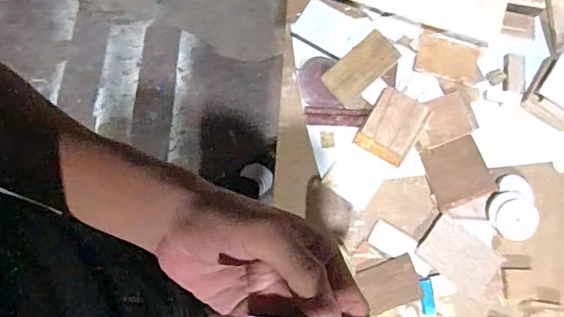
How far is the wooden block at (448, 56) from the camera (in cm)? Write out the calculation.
Endpoints: (416, 52), (482, 74)
True size ≈ 10.8 cm
Size in pixels = √((482 − 416)² + (74 − 52)²) = 70 px
Focal length ≈ 490 px
Depth = focal length × true size / size in pixels = 490 × 10.8 / 70 = 75.6 cm
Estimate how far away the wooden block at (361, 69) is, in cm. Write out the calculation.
Endpoints: (336, 99), (393, 44)
True size ≈ 11.7 cm
Size in pixels = √((393 − 336)² + (99 − 44)²) = 79 px
Depth = focal length × true size / size in pixels = 490 × 11.7 / 79 = 72.6 cm
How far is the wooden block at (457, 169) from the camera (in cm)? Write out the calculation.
Endpoints: (445, 143), (468, 202)
True size ≈ 9.3 cm
Size in pixels = √((468 − 445)² + (202 − 143)²) = 63 px
Depth = focal length × true size / size in pixels = 490 × 9.3 / 63 = 72.3 cm
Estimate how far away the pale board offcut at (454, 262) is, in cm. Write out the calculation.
Endpoints: (428, 233), (491, 285)
True size ≈ 11.4 cm
Size in pixels = √((491 − 428)² + (285 − 233)²) = 82 px
Depth = focal length × true size / size in pixels = 490 × 11.4 / 82 = 68.1 cm
